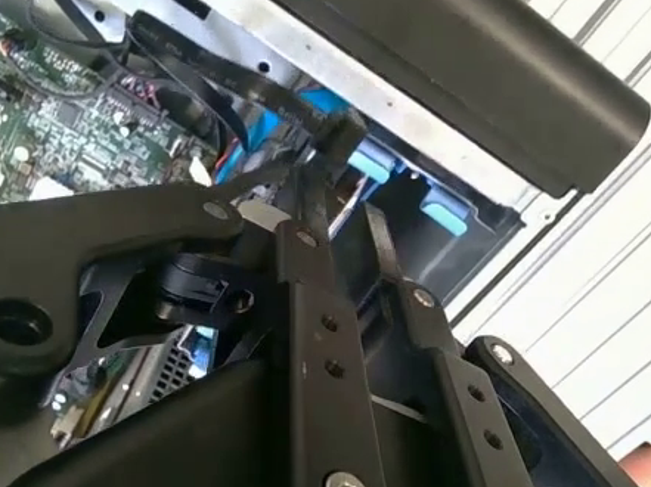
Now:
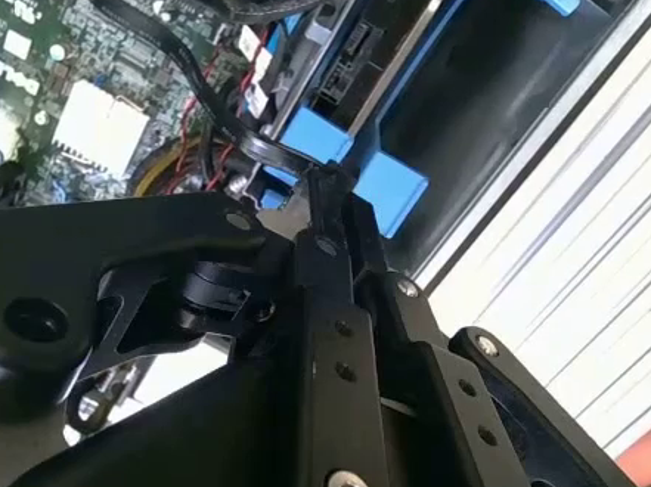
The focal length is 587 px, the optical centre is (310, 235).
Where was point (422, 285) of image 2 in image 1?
hidden
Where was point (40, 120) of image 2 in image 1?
hidden
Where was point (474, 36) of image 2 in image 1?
hidden
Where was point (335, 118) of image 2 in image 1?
hidden
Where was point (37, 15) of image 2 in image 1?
[3, 117]
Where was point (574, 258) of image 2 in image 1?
hidden
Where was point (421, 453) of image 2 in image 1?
on the gripper
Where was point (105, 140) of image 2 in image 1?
hidden
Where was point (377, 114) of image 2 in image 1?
hidden
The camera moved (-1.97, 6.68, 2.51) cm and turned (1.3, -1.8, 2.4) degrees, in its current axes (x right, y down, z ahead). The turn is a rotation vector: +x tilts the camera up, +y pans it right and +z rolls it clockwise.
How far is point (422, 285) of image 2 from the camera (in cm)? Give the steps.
Same point in image 1: hidden, so can't triangulate
Depth ≈ 20.8 cm
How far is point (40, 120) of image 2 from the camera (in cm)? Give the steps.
Same point in image 1: hidden, so can't triangulate
Depth ≈ 33.8 cm
